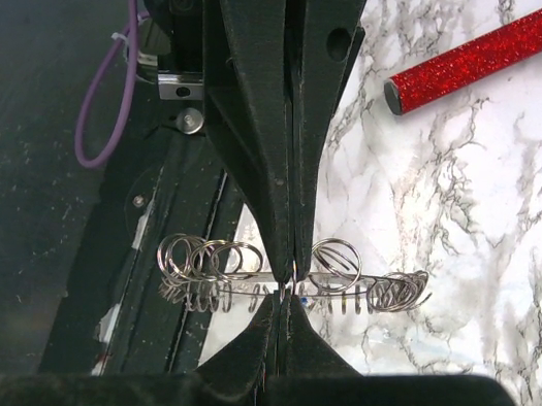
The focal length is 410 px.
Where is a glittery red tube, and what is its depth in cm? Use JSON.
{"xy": [535, 33], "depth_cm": 39.0}
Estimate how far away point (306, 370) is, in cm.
8.1
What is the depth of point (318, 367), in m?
0.082
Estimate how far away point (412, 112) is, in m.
0.421
